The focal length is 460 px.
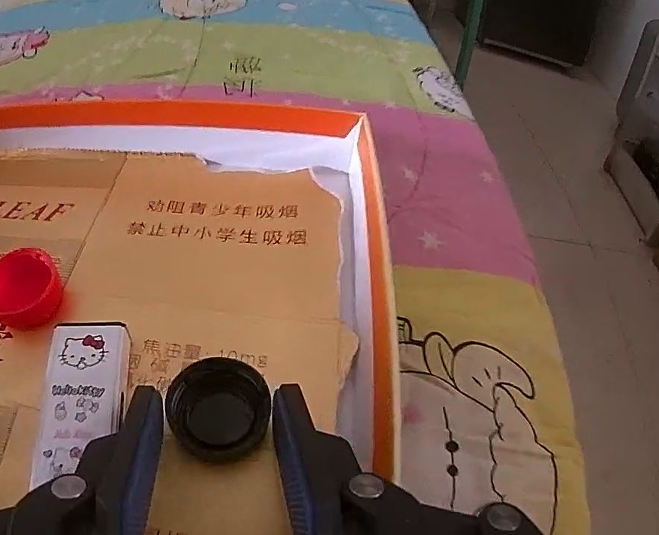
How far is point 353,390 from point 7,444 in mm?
112

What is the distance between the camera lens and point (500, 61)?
1749 millimetres

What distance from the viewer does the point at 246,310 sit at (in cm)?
15.7

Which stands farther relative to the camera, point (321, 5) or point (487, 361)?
point (321, 5)

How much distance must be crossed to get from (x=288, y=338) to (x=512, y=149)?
1310 millimetres

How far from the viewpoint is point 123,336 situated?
5.14 inches

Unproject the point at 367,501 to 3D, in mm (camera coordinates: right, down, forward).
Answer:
(9, 42, 77)

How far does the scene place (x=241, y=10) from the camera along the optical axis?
0.371 meters

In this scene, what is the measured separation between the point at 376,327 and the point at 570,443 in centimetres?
9.0

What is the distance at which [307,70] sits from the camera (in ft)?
0.960

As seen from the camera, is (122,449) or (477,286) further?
(477,286)

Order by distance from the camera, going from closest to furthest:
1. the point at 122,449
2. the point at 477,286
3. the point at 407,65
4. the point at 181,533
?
1. the point at 122,449
2. the point at 181,533
3. the point at 477,286
4. the point at 407,65

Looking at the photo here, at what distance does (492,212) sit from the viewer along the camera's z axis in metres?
0.219

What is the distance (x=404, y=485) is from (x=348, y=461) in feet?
0.161

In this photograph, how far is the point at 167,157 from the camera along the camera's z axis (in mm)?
205

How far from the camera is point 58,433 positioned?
0.107 m

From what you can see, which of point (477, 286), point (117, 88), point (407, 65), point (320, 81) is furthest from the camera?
point (407, 65)

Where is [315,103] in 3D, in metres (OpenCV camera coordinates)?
(-0.005, -0.097, 0.263)

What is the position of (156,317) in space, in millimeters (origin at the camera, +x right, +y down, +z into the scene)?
(-59, 17, 150)

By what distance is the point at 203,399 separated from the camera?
0.422 ft

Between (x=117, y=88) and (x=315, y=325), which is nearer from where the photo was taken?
(x=315, y=325)

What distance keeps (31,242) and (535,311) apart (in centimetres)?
21.5

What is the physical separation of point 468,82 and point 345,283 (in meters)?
1.607
